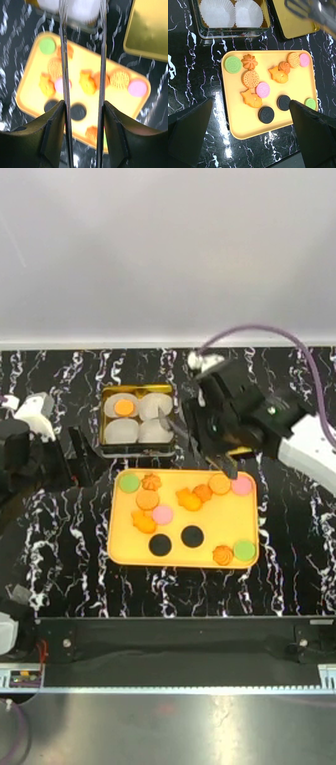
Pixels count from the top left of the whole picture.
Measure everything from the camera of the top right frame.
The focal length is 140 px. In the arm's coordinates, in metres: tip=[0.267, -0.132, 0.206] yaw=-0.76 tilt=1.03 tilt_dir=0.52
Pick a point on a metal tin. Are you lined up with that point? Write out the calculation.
Metal tin: pixel (230, 33)
Where the gripper would land if lowered vertically: (215, 99)
Error right in the image ≈ 0.022 m
Error up in the image ≈ 0.154 m
Image right, in the arm's axes = (cos(yaw), sin(yaw)) = (cos(-0.76), sin(-0.76)) = (0.725, -0.689)
Image up, in the arm's axes = (-sin(yaw), cos(yaw)) = (0.689, 0.725)
Move = error right × image right + error up × image up = 0.022 × (0.725, -0.689) + 0.154 × (0.689, 0.725) = (0.122, 0.096) m
Target = tip + move = (0.267, -0.132) + (0.122, 0.096) = (0.389, -0.036) m
Distance to move = √(0.122² + 0.096²) = 0.155 m
Lined up (within 0.02 m)? 0.155 ≥ 0.02, so no
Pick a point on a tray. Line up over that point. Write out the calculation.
Tray: pixel (241, 122)
Where the gripper would land if lowered vertically: (215, 99)
Error right in the image ≈ 0.068 m
Error up in the image ≈ -0.055 m
Image right, in the arm's axes = (cos(yaw), sin(yaw)) = (cos(-0.76), sin(-0.76)) = (0.725, -0.689)
Image up, in the arm's axes = (-sin(yaw), cos(yaw)) = (0.689, 0.725)
Move = error right × image right + error up × image up = 0.068 × (0.725, -0.689) + (-0.055) × (0.689, 0.725) = (0.011, -0.087) m
Target = tip + move = (0.267, -0.132) + (0.011, -0.087) = (0.278, -0.219) m
Distance to move = √(0.011² + (-0.087)²) = 0.088 m
Lined up already (within 0.02 m)? 0.088 ≥ 0.02, so no
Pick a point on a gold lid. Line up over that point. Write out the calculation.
Gold lid: pixel (294, 20)
Where the gripper would land if lowered vertically: (215, 99)
Error right in the image ≈ 0.244 m
Error up in the image ≈ 0.262 m
Image right, in the arm's axes = (cos(yaw), sin(yaw)) = (cos(-0.76), sin(-0.76)) = (0.725, -0.689)
Image up, in the arm's axes = (-sin(yaw), cos(yaw)) = (0.689, 0.725)
Move = error right × image right + error up × image up = 0.244 × (0.725, -0.689) + 0.262 × (0.689, 0.725) = (0.357, 0.022) m
Target = tip + move = (0.267, -0.132) + (0.357, 0.022) = (0.624, -0.110) m
Distance to move = √(0.357² + 0.022²) = 0.358 m
Lined up already (within 0.02 m)? 0.358 ≥ 0.02, so no
